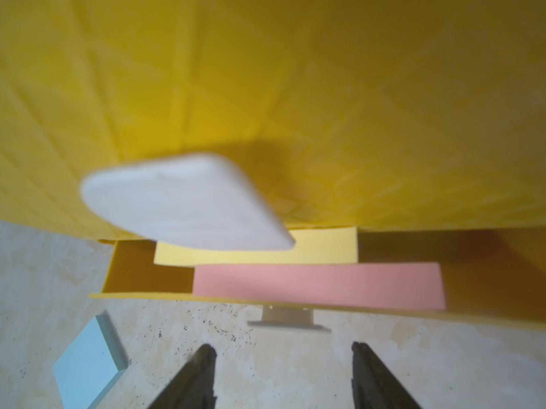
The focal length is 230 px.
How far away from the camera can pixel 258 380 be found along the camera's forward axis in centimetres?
20.5

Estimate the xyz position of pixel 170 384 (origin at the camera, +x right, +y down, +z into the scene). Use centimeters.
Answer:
(-3.2, 5.3, 7.1)

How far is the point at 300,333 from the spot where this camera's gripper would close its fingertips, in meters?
0.128

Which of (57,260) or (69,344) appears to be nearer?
(69,344)

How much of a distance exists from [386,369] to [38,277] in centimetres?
49.7

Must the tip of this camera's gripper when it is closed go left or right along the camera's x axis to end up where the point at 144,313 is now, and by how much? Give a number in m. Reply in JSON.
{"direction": "left", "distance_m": 0.156}

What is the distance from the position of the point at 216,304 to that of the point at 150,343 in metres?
0.091

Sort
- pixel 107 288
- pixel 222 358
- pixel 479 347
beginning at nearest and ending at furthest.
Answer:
1. pixel 107 288
2. pixel 479 347
3. pixel 222 358

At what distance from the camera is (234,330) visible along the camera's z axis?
0.749 feet

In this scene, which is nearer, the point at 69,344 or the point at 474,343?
the point at 474,343

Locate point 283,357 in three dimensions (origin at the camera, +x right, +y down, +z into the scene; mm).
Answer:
(10, 130, 204)

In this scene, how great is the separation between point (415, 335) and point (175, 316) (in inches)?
9.42

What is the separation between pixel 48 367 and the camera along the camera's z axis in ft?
0.996

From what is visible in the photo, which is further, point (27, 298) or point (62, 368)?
point (27, 298)

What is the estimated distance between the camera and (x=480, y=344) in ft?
0.520

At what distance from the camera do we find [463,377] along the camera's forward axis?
15.6cm

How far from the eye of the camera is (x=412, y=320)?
0.584ft

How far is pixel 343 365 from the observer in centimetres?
18.5

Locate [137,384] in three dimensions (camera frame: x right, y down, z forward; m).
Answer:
(-0.147, 0.182, 0.249)

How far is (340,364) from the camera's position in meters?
0.186

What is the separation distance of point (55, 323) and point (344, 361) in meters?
0.383

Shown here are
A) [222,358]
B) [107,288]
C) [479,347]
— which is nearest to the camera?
[107,288]

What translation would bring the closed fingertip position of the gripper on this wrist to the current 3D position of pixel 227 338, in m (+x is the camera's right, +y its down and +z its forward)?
(-0.051, 0.071, 0.135)

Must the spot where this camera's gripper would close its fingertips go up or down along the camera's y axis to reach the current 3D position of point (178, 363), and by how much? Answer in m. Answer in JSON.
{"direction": "down", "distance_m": 0.100}

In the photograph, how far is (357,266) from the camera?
65 mm

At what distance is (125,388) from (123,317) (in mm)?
71

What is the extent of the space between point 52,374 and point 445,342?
17.53 inches
